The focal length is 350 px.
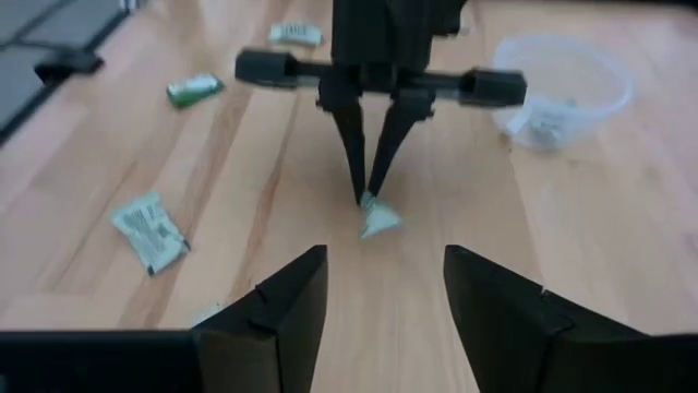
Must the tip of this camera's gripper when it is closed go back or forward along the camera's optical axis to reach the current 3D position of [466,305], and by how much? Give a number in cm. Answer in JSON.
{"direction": "back", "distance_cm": 2.0}

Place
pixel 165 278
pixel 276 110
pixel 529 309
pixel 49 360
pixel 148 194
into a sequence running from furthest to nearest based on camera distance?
pixel 276 110 → pixel 148 194 → pixel 165 278 → pixel 529 309 → pixel 49 360

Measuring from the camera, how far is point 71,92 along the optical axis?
33.1cm

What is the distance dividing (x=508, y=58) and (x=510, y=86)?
11.8cm

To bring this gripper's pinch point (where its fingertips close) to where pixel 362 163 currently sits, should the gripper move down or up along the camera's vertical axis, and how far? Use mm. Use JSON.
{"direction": "up", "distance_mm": 44}

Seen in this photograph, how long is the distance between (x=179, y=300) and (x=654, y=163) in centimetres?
38.0

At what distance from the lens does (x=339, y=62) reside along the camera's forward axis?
221mm

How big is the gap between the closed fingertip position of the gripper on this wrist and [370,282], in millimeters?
121

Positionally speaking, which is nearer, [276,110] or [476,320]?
[476,320]

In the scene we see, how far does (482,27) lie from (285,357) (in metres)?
0.461

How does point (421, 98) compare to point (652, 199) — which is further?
point (652, 199)

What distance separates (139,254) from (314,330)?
195 millimetres

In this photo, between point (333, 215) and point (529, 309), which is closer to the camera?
point (529, 309)

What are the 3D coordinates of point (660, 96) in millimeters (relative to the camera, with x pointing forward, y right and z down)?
(347, 308, -101)

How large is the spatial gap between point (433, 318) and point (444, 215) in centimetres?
7.7

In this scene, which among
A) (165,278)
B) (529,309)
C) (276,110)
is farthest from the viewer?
(276,110)

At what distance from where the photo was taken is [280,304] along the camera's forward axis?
6.8 centimetres

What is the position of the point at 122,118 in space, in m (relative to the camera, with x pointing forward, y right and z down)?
(0.311, -0.202, -0.071)

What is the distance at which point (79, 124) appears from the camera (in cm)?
30.5

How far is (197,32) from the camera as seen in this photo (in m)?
0.402

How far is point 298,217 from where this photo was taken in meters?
0.253

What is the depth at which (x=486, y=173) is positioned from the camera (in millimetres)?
283

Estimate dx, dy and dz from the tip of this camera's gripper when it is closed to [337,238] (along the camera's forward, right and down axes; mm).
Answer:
(135, -19, 9)

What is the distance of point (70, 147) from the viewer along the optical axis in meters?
0.288

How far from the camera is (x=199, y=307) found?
0.213 m

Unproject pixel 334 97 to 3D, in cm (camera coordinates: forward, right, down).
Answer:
(23.1, -1.0, -6.6)

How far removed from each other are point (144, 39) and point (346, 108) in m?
0.300
